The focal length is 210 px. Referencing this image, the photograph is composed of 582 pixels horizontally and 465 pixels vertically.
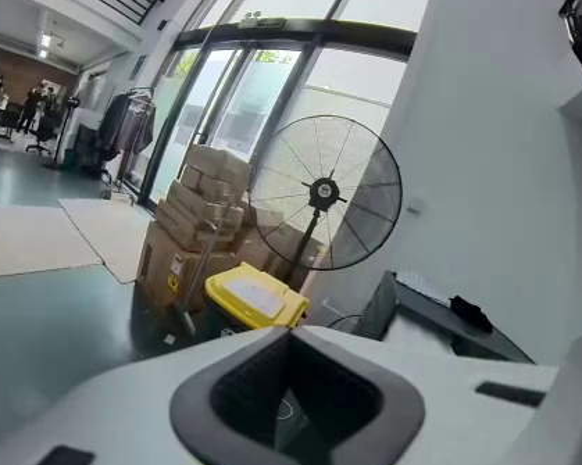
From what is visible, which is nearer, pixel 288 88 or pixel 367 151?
pixel 367 151

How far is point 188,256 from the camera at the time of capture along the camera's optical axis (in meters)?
1.018

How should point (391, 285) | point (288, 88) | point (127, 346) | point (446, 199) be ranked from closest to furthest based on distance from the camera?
point (391, 285) → point (127, 346) → point (446, 199) → point (288, 88)

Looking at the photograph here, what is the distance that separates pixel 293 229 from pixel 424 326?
79.0 cm

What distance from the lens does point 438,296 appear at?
72.3 centimetres

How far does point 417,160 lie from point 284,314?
3.814ft

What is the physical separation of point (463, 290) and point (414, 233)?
1.530 ft

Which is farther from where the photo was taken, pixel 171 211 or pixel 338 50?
pixel 338 50

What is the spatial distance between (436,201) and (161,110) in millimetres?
3584

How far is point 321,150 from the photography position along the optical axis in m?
1.011

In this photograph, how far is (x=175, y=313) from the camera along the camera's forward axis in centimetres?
100.0

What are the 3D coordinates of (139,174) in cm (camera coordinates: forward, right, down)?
(274.8, -234.9, -90.0)

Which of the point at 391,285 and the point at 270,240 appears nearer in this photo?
the point at 391,285

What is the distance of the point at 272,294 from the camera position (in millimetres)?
880

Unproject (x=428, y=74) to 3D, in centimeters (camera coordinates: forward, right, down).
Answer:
(106.9, 94.9, -107.9)

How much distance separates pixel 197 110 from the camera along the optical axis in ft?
7.457

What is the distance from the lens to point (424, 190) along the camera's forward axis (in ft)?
3.693

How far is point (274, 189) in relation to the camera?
108.9cm

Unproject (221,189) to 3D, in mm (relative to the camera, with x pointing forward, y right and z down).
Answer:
(1071, -372, -231)

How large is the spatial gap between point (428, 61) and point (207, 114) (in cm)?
223.3

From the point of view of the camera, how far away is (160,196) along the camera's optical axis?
249.7cm

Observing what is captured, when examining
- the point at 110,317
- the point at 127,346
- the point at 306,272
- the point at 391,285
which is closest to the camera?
the point at 391,285

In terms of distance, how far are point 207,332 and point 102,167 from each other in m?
3.591
